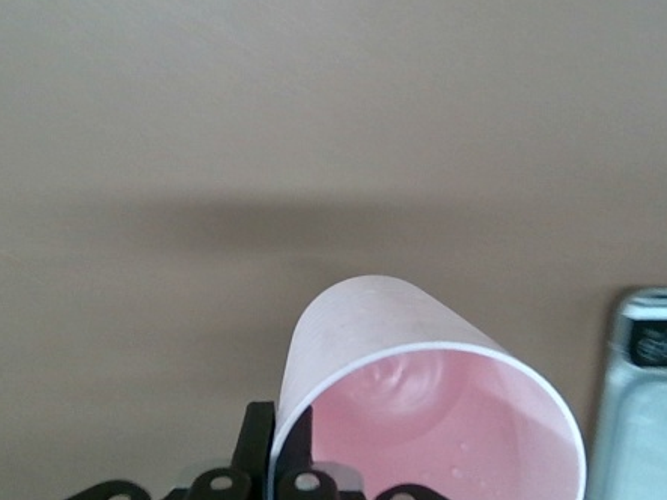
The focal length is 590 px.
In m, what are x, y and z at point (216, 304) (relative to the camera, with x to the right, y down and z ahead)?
(-0.067, 0.031, 0.333)

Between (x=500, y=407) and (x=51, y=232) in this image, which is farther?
(x=51, y=232)

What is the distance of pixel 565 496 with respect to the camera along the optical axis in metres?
0.145

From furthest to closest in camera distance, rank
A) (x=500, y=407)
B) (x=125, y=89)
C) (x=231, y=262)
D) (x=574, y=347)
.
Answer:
(x=574, y=347), (x=231, y=262), (x=125, y=89), (x=500, y=407)

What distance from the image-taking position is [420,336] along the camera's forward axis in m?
0.137

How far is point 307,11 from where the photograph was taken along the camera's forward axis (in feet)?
0.966

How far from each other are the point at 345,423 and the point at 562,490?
0.080 meters

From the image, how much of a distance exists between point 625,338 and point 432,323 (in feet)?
0.820

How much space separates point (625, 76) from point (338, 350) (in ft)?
0.908

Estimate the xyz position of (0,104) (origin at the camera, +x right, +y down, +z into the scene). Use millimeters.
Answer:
(-169, -74, 285)

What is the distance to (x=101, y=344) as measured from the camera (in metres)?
0.330

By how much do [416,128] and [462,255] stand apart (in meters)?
0.080

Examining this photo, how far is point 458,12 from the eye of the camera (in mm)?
305

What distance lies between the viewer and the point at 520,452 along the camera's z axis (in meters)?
0.164

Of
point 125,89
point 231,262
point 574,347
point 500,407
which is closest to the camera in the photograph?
point 500,407

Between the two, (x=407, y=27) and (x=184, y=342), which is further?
(x=184, y=342)

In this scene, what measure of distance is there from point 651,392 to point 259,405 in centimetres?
28.8

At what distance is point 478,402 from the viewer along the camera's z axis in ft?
0.615

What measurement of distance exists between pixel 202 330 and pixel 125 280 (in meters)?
0.052

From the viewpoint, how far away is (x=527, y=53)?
12.49 inches

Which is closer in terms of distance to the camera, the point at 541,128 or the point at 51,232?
the point at 51,232

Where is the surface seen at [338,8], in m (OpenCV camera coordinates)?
(0.002, -0.125, 0.296)

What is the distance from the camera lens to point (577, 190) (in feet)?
1.131
